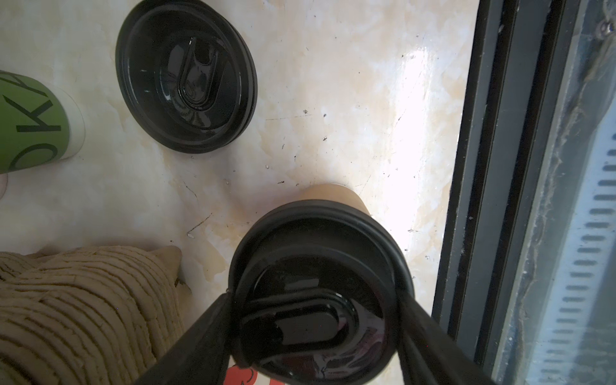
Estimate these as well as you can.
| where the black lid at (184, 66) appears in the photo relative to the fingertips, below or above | above |
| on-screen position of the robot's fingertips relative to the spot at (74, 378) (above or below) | above |
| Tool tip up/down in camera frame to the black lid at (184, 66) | up |
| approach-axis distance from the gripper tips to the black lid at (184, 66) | 113 millimeters |
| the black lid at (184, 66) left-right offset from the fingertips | left 91 millimeters |
